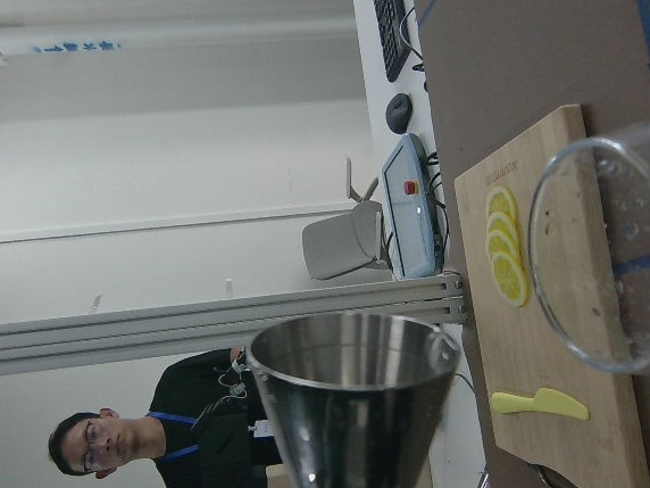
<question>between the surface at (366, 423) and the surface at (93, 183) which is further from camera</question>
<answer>surface at (93, 183)</answer>
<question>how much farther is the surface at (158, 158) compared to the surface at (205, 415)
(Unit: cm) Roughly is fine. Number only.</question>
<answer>142</answer>
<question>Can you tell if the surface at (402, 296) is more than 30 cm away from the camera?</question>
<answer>yes</answer>
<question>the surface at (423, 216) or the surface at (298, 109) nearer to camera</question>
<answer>surface at (423, 216)</answer>
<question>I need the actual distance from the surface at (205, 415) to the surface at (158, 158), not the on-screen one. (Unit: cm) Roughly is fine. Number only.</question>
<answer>174</answer>
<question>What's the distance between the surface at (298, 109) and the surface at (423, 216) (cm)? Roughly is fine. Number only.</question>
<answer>188</answer>
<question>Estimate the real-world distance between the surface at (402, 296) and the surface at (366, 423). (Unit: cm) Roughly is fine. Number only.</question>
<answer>54</answer>
